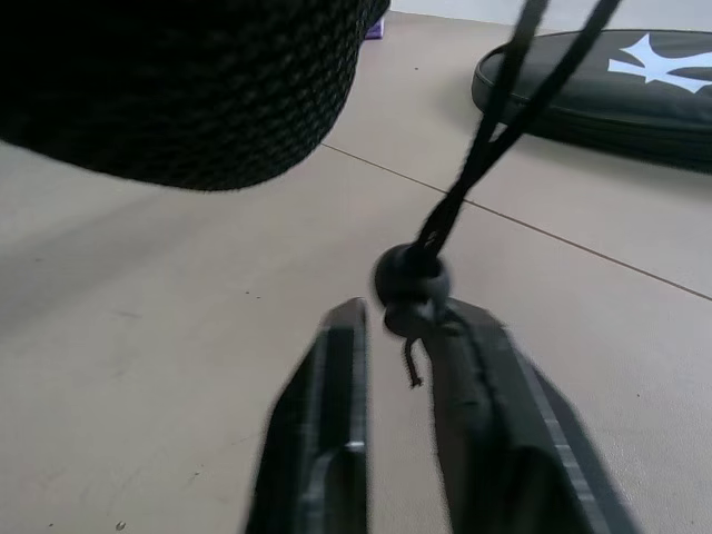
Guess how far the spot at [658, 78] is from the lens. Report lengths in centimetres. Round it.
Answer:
Roughly 25 cm from the viewpoint.
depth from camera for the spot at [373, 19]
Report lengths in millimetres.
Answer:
Around 100 mm.
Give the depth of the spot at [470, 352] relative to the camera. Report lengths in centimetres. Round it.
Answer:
It's 7 cm away.
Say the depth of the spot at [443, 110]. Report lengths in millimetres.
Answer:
About 316 mm from the camera.
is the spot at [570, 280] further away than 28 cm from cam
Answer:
nope
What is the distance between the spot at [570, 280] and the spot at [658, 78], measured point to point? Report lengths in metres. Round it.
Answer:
I get 0.17 m.
